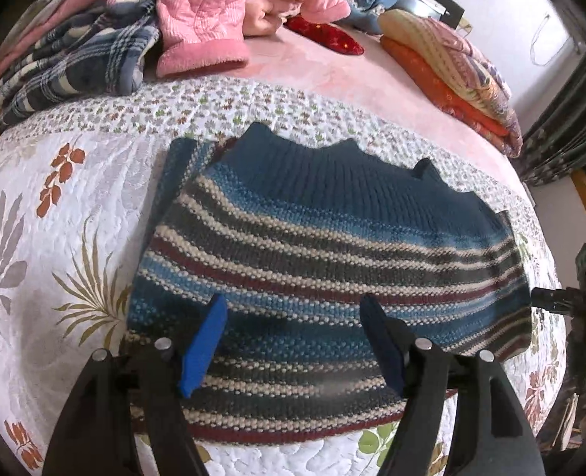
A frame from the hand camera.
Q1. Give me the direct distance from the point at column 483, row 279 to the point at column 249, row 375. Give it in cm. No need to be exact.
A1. 26 centimeters

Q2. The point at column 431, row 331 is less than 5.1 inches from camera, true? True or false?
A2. false

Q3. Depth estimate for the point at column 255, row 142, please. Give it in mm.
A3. 204 millimeters

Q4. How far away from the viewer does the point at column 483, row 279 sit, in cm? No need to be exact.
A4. 21 centimeters

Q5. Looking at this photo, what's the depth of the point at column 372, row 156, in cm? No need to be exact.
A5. 28 centimeters

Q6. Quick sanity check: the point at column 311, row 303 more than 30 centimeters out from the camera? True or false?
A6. false

